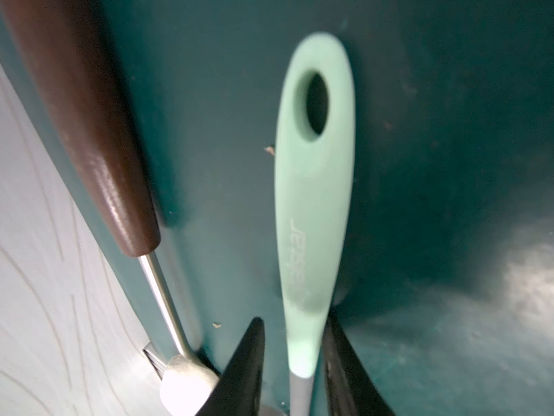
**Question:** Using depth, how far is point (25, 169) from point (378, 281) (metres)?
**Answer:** 0.257 meters

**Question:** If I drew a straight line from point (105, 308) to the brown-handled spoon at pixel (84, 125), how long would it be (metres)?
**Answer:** 0.282 meters

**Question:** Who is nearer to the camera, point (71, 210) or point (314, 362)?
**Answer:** point (314, 362)

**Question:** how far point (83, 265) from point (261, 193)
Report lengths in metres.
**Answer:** 0.265 meters

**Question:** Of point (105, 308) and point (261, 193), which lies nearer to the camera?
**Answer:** point (261, 193)

